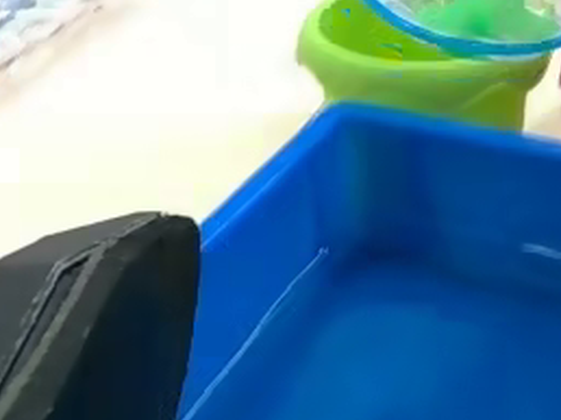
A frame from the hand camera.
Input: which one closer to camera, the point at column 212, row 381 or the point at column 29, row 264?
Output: point at column 29, row 264
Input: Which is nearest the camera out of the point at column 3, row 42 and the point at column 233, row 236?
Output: point at column 233, row 236
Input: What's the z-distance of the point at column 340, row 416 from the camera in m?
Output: 0.302
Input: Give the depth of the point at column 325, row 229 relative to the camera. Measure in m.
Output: 0.362
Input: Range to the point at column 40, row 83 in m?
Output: 0.613
